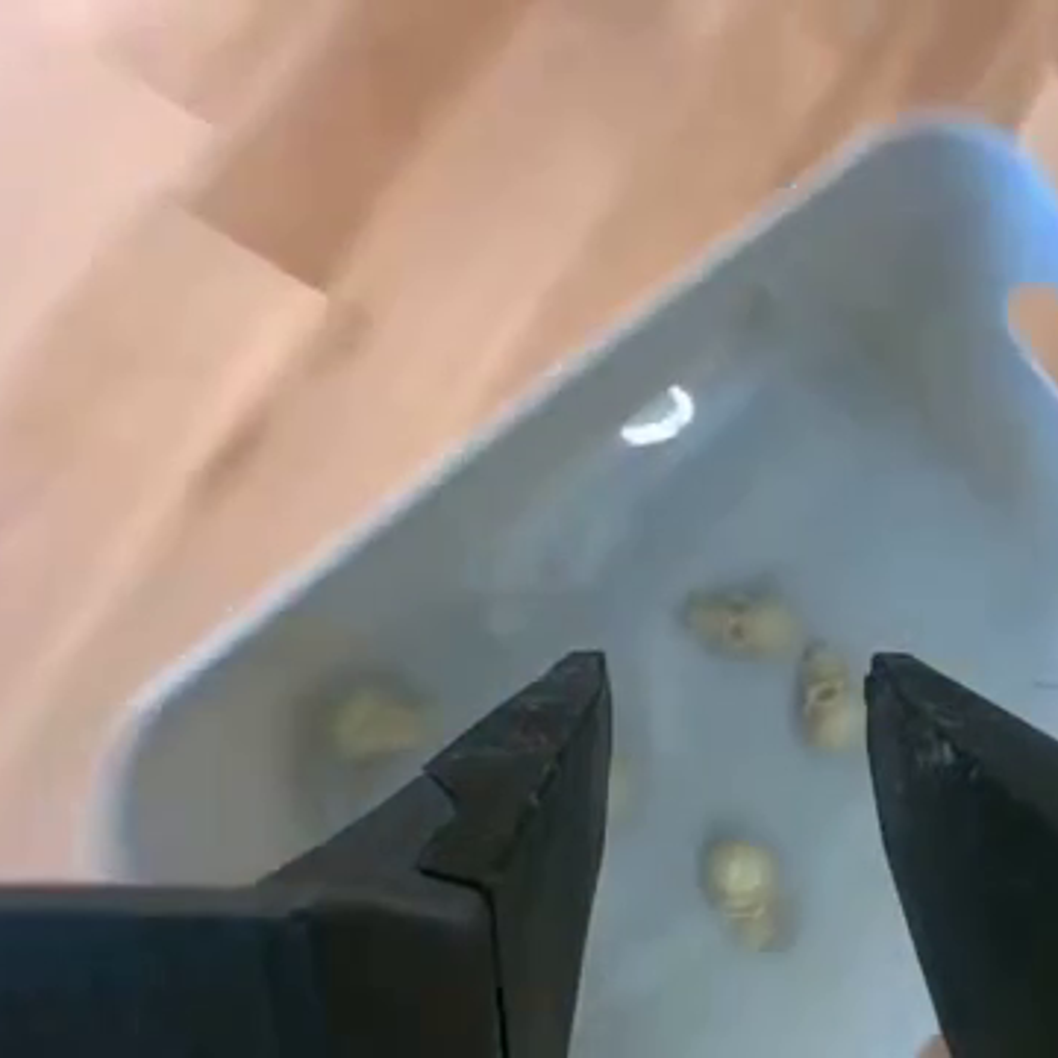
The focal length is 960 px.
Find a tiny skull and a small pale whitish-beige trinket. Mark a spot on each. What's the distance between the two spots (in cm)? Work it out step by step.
Tiny skull: pixel (827, 695), depth: about 24.0 cm
Small pale whitish-beige trinket: pixel (377, 730), depth: about 21.6 cm
Gap in the image plane: about 10.6 cm
Depth gap = 24.0 - 21.6 = 2.4 cm
Straight-line distance = sqrt(gap in the image plane^2 + depth gap^2) = sqrt(10.6^2 + 2.4^2) = 10.9 cm
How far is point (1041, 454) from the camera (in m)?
0.221
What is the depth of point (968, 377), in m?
0.231
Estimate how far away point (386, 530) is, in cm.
22.1
